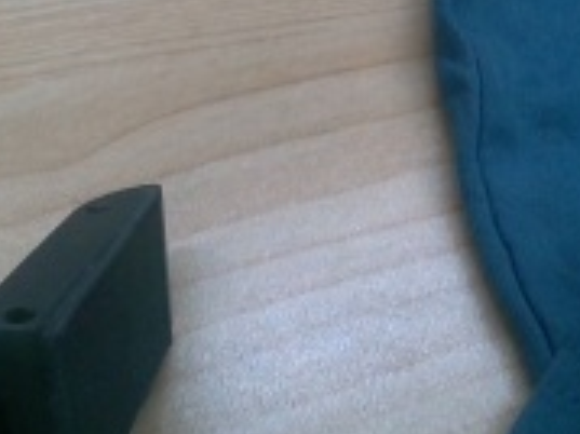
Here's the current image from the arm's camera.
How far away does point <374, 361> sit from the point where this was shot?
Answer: It's about 4.2 inches away.
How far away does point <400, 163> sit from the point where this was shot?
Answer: It's about 4.7 inches away.
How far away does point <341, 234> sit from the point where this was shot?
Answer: It's about 4.5 inches away.
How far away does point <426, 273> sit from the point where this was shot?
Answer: It's about 4.4 inches away.
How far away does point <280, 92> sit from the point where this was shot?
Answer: It's about 4.9 inches away.
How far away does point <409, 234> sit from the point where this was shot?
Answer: It's about 4.5 inches away.
